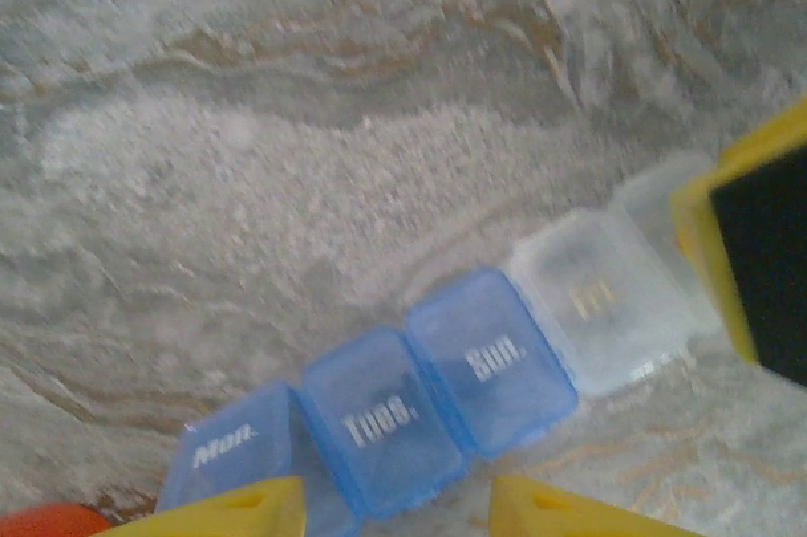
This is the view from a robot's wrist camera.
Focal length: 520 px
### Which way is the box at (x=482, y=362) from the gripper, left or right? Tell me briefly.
Right, as far as I can tell.

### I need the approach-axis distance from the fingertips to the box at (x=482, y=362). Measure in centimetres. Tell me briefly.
Around 3.5 centimetres forward.

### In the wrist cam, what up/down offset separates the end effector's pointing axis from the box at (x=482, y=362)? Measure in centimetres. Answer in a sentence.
I'd say 0.8 centimetres up.

